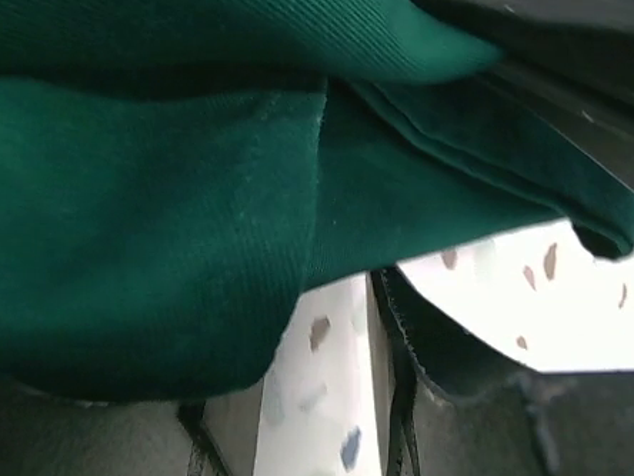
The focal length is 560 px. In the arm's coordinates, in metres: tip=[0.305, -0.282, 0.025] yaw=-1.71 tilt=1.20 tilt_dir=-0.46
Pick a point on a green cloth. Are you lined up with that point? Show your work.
Green cloth: pixel (176, 107)
Going straight down, the gripper lands at: (321, 262)
Offset right in the image ~ -0.056 m
Offset up in the image ~ 0.022 m
Image right, in the arm's axes = (cos(yaw), sin(yaw)) = (cos(-1.71), sin(-1.71)) = (-0.139, -0.990)
Image up, in the arm's axes = (-sin(yaw), cos(yaw)) = (0.990, -0.139)
Move = offset right * image right + offset up * image up = -0.056 * (-0.139, -0.990) + 0.022 * (0.990, -0.139) = (0.030, 0.052) m
Target = tip + move = (0.305, -0.282) + (0.030, 0.052) = (0.335, -0.230) m
Length of the move = sqrt(0.030**2 + 0.052**2) = 0.060 m
Lined up (within 0.02 m)? 0.060 >= 0.02, so no
